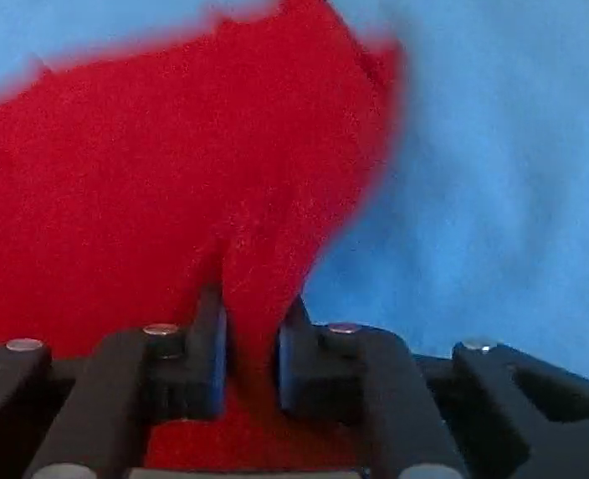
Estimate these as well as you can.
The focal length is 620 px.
depth reading for the surface at (389,156) ... 219mm
extra camera distance the surface at (432,103) compared to the surface at (109,365) ... 138mm
shallower of the surface at (340,305) and the surface at (376,37) ... the surface at (340,305)
the surface at (514,300) depth value ... 170mm
the surface at (406,416) distance from viewpoint ... 74mm
